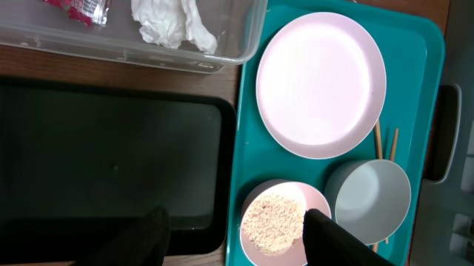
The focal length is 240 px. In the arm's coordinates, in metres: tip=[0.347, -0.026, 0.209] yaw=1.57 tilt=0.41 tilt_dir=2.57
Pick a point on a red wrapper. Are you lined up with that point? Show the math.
Red wrapper: at (86, 11)
Where the gripper would land: (197, 140)
Error right in the picture: about -0.113 m
Error up in the picture: about 0.139 m
Picture right, in the arm's axes = (cos(yaw), sin(yaw)) = (cos(1.57), sin(1.57)) = (0.001, 1.000)
Picture up, in the arm's axes = (-sin(yaw), cos(yaw)) = (-1.000, 0.001)
Move = error right * picture right + error up * picture up = -0.113 * (0.001, 1.000) + 0.139 * (-1.000, 0.001) = (-0.139, -0.113) m
Goal = tip + move = (0.347, -0.026) + (-0.139, -0.113) = (0.208, -0.139) m
Length of the move = sqrt((-0.139)^2 + (-0.113)^2) = 0.179 m
Lined up (within 0.02 m)? 0.179 >= 0.02, so no
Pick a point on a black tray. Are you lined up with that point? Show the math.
Black tray: at (112, 151)
Where the gripper would land: (197, 140)
Error right in the picture: about -0.100 m
Error up in the picture: about -0.011 m
Picture right, in the arm's axes = (cos(yaw), sin(yaw)) = (cos(1.57), sin(1.57)) = (0.001, 1.000)
Picture up, in the arm's axes = (-sin(yaw), cos(yaw)) = (-1.000, 0.001)
Move = error right * picture right + error up * picture up = -0.100 * (0.001, 1.000) + (-0.011) * (-1.000, 0.001) = (0.011, -0.100) m
Goal = tip + move = (0.347, -0.026) + (0.011, -0.100) = (0.358, -0.126) m
Length of the move = sqrt(0.011^2 + (-0.100)^2) = 0.101 m
Lined up (within 0.02 m)? 0.101 >= 0.02, so no
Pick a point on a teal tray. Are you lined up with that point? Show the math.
Teal tray: at (407, 35)
Where the gripper would land: (197, 140)
Error right in the picture: about 0.307 m
Error up in the picture: about 0.151 m
Picture right, in the arm's axes = (cos(yaw), sin(yaw)) = (cos(1.57), sin(1.57)) = (0.001, 1.000)
Picture up, in the arm's axes = (-sin(yaw), cos(yaw)) = (-1.000, 0.001)
Move = error right * picture right + error up * picture up = 0.307 * (0.001, 1.000) + 0.151 * (-1.000, 0.001) = (-0.151, 0.307) m
Goal = tip + move = (0.347, -0.026) + (-0.151, 0.307) = (0.196, 0.281) m
Length of the move = sqrt((-0.151)^2 + 0.307^2) = 0.342 m
Lined up (within 0.02 m)? 0.342 >= 0.02, so no
